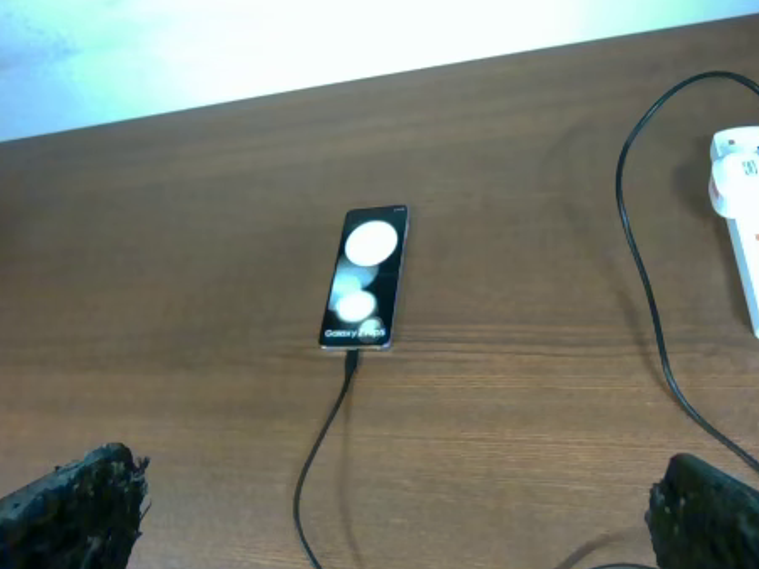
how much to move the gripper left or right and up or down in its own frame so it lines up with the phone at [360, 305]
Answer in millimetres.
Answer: left by 43 / down by 172
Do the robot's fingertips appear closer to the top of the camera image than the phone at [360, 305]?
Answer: no
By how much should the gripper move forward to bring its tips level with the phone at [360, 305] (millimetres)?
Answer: 395
